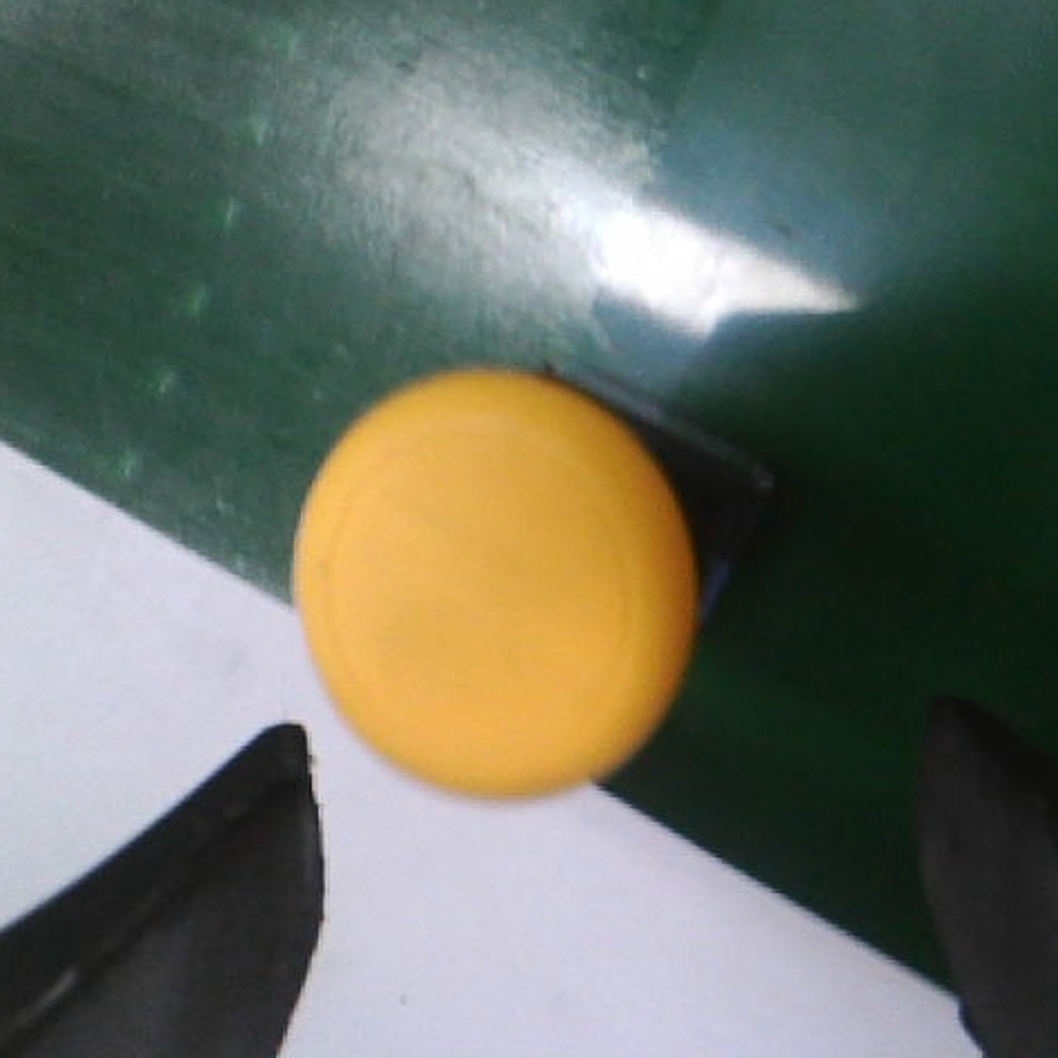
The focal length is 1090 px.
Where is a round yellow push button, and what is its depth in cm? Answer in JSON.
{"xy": [497, 580], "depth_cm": 11.1}
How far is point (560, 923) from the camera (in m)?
0.258
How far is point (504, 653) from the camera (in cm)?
11.1
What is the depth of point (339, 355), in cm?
17.9
